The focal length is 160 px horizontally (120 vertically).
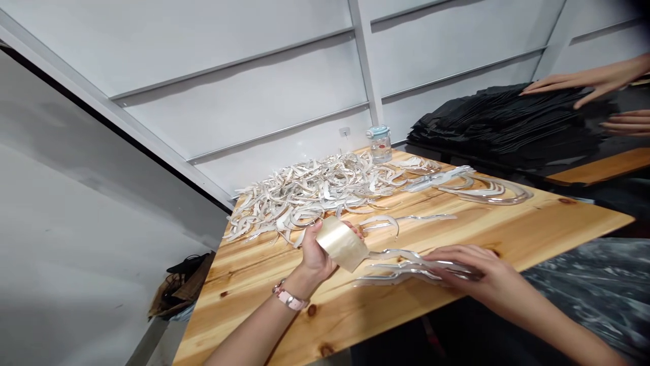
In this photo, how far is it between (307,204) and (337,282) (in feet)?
0.923

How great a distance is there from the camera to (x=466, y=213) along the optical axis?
1.115 feet

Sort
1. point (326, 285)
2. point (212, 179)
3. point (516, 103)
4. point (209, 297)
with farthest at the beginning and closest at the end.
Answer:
point (212, 179) → point (516, 103) → point (209, 297) → point (326, 285)

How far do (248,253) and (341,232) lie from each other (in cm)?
29.5

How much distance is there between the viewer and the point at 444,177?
45.6 centimetres

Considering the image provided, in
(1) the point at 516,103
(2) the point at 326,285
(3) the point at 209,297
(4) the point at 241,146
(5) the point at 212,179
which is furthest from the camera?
(5) the point at 212,179

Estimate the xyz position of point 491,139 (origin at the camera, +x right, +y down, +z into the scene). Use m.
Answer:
(0.475, -0.168, 0.461)

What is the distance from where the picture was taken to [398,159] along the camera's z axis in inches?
24.83

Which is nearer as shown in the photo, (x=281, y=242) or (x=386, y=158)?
(x=281, y=242)

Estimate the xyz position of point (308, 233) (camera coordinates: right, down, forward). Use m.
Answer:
(-0.031, 0.112, 0.270)

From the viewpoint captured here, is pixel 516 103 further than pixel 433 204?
Yes

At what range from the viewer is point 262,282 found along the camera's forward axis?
0.329 metres

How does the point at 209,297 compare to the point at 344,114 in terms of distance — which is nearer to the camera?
the point at 209,297

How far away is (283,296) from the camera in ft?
0.786

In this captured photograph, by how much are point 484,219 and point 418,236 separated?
137 mm

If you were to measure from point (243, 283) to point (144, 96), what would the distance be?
82.9 cm

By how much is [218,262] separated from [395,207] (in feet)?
1.628

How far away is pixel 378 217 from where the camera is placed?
0.386 meters

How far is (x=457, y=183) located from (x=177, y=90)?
0.957 meters

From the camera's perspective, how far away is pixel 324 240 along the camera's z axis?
0.870ft

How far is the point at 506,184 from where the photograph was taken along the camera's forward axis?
14.41 inches

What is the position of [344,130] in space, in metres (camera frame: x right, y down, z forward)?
(0.089, -0.353, 0.792)

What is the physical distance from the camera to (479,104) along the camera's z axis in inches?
21.19
